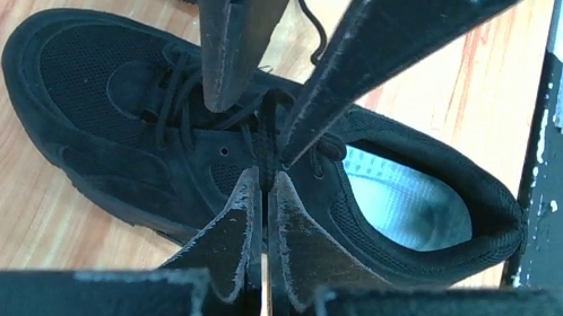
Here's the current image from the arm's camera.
**If a plate must go to the right of both the insole near (413, 209) and the black shoe near (154, 156) in the image, which one must it go beside, the black shoe near (154, 156) or the insole near (413, 209)?**
The insole

**If the arms must not cross, with one working from the image's left and the other from its right, which object goes to the left arm, the black shoe near (154, 156) or the insole near (413, 209)?**
The black shoe

**If you crop this photo a little at a time from the top edge, which of the black shoe near (154, 156) or the insole near (413, 209) gets cut off first?**
The black shoe

